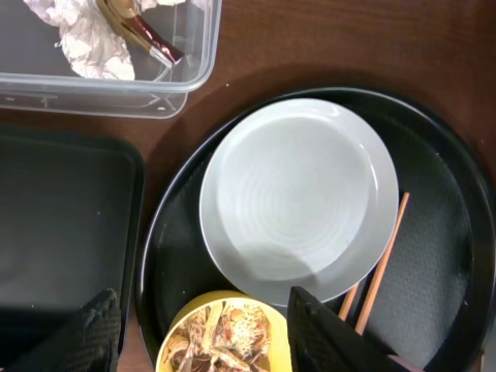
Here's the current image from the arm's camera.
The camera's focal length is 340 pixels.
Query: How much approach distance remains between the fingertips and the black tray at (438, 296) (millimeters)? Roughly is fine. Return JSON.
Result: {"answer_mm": 195}
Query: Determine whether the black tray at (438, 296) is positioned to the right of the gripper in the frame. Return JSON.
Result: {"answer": true}
